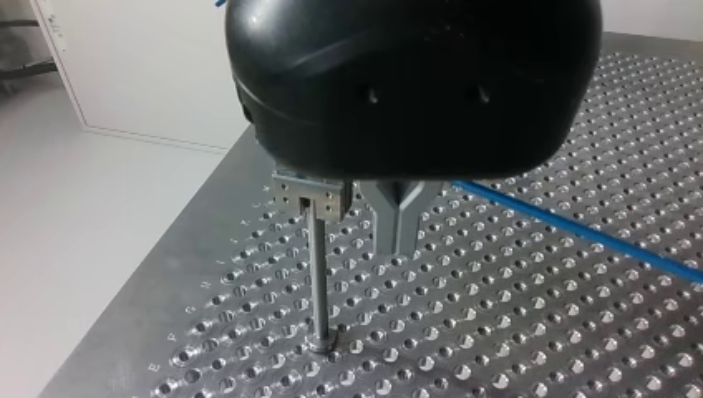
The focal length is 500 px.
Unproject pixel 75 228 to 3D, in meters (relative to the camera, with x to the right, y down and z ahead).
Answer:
(-0.738, 0.047, 1.334)

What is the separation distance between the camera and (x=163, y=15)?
128.1cm

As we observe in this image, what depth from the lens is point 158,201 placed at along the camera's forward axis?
141.1cm

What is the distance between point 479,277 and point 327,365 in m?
0.12

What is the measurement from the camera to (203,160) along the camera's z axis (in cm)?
155.9

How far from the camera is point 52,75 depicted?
191.1 centimetres

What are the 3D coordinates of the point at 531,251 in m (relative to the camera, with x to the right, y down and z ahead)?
(0.121, 0.028, 0.347)

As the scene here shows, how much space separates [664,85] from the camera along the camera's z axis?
53.3 centimetres

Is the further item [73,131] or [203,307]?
[73,131]

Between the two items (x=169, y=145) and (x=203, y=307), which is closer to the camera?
(x=203, y=307)

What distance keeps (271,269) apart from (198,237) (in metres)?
0.06

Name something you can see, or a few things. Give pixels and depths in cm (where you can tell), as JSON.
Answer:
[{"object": "clip", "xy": [314, 199], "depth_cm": 21.0}, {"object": "blue cable", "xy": [581, 231]}]

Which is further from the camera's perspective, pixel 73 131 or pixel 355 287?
pixel 73 131

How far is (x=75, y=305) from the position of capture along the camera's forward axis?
1.16 meters

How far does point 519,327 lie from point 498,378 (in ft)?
0.13

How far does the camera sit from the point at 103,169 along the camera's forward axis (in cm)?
150.8

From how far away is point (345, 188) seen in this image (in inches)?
8.12

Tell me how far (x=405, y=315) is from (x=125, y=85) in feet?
4.63
